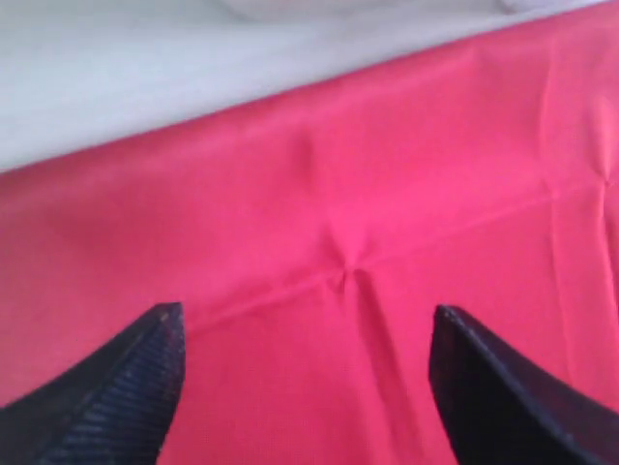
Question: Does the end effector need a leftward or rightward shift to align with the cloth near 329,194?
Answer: Right

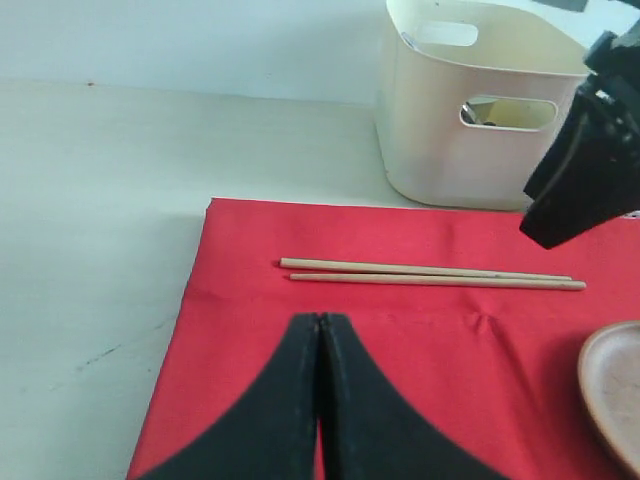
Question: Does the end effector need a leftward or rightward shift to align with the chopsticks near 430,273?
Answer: Right

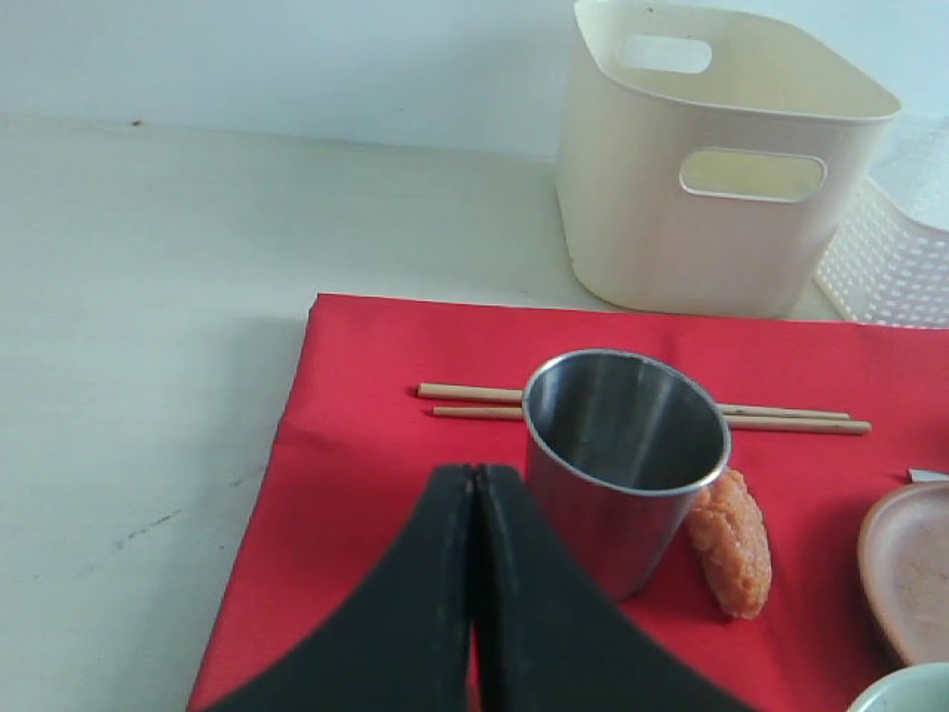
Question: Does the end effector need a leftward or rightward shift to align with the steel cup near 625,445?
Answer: Right

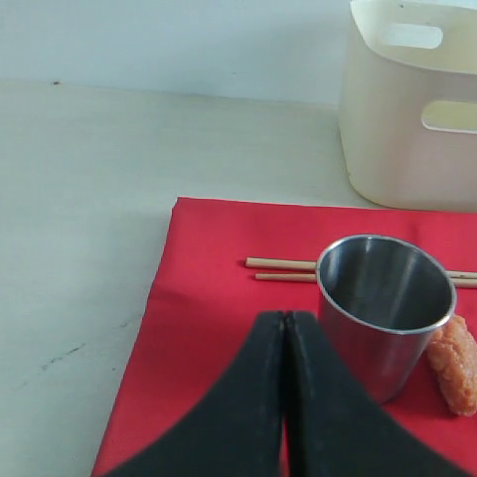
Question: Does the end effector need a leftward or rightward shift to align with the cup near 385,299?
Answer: Right

